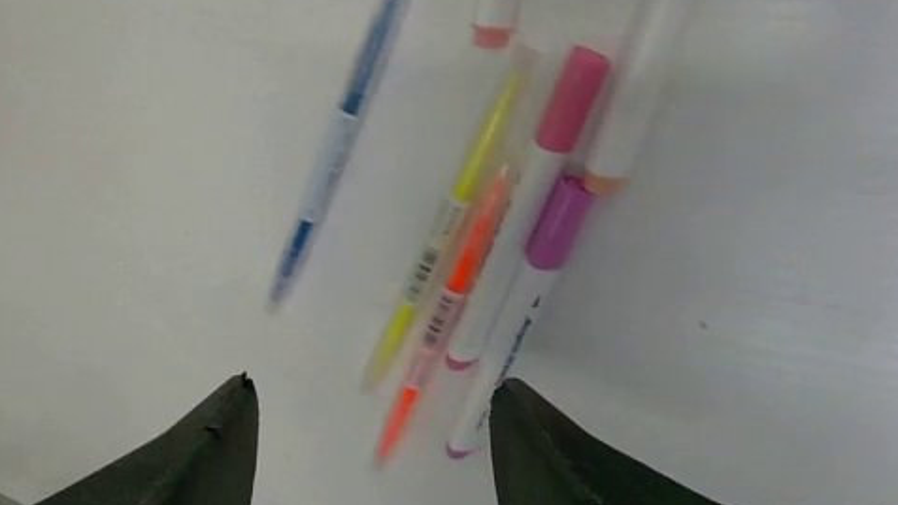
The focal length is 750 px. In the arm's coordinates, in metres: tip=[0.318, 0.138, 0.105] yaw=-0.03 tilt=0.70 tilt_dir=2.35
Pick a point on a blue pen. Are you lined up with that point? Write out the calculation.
Blue pen: at (383, 29)
Going straight down, the gripper lands at: (560, 236)
Error right in the picture ≈ -0.067 m
Error up in the picture ≈ 0.061 m
Picture right, in the arm's axes = (cos(yaw), sin(yaw)) = (cos(-0.03), sin(-0.03)) = (1.000, -0.030)
Picture up, in the arm's axes = (-sin(yaw), cos(yaw)) = (0.030, 1.000)
Move = error right × picture right + error up × picture up = -0.067 × (1.000, -0.030) + 0.061 × (0.030, 1.000) = (-0.065, 0.063) m
New position = tip + move = (0.318, 0.138) + (-0.065, 0.063) = (0.253, 0.201) m
Length of the move = √((-0.065)² + 0.063²) = 0.091 m
Lined up (within 0.02 m)? 0.091 ≥ 0.02, so no
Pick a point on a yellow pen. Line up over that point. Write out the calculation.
Yellow pen: at (483, 151)
Going straight down, the gripper lands at: (560, 236)
Error right in the picture ≈ -0.029 m
Error up in the picture ≈ 0.024 m
Picture right, in the arm's axes = (cos(yaw), sin(yaw)) = (cos(-0.03), sin(-0.03)) = (1.000, -0.030)
Picture up, in the arm's axes = (-sin(yaw), cos(yaw)) = (0.030, 1.000)
Move = error right × picture right + error up × picture up = -0.029 × (1.000, -0.030) + 0.024 × (0.030, 1.000) = (-0.028, 0.025) m
New position = tip + move = (0.318, 0.138) + (-0.028, 0.025) = (0.290, 0.163) m
Length of the move = √((-0.028)² + 0.025²) = 0.038 m
Lined up before the move (within 0.02 m)? 0.038 ≥ 0.02, so no
